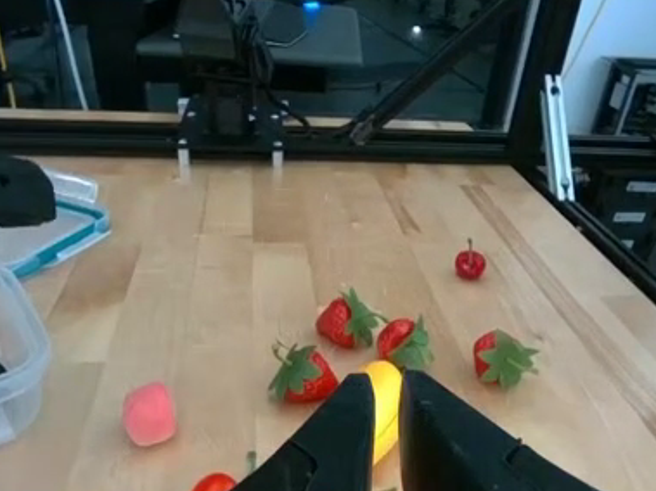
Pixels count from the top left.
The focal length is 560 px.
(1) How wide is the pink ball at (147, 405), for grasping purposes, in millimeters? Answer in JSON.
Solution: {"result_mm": 26}
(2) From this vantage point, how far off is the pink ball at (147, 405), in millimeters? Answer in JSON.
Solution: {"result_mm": 292}
